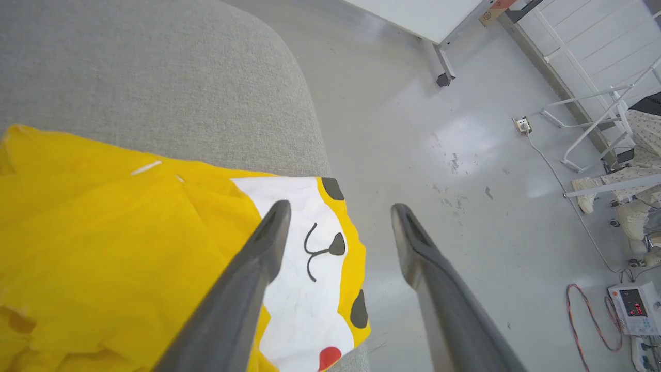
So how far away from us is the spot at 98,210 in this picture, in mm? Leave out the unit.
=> 112
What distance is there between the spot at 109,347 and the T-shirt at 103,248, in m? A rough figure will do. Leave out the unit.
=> 0.04
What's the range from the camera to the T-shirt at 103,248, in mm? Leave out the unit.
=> 105
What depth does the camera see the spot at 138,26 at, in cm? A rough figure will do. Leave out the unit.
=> 20
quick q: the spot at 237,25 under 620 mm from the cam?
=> Yes.
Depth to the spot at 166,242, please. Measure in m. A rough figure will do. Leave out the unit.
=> 0.12
